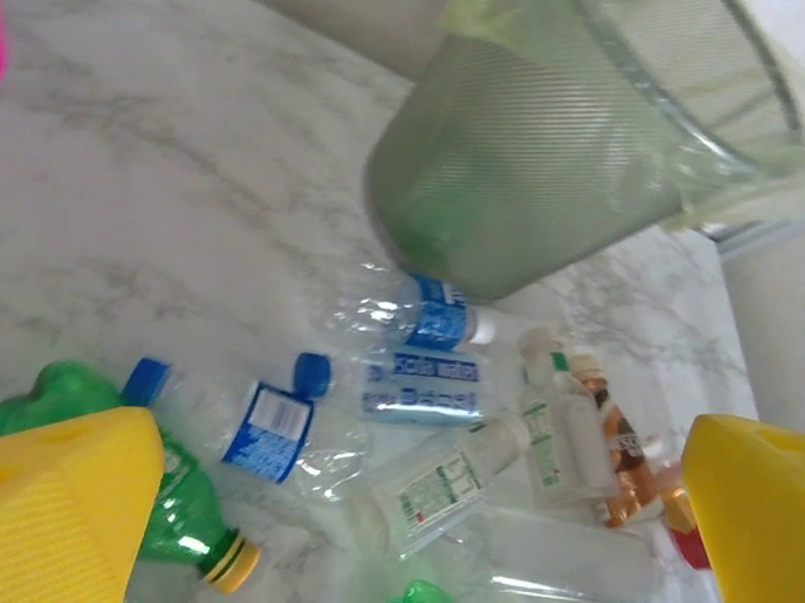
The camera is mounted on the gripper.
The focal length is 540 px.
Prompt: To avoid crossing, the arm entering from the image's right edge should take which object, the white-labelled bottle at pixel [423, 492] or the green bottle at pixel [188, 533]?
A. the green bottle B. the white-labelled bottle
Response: B. the white-labelled bottle

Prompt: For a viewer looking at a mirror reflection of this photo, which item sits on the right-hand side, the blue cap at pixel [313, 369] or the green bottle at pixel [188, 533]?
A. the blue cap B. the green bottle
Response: B. the green bottle

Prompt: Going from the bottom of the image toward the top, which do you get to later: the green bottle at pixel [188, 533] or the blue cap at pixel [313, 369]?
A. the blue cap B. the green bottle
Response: A. the blue cap

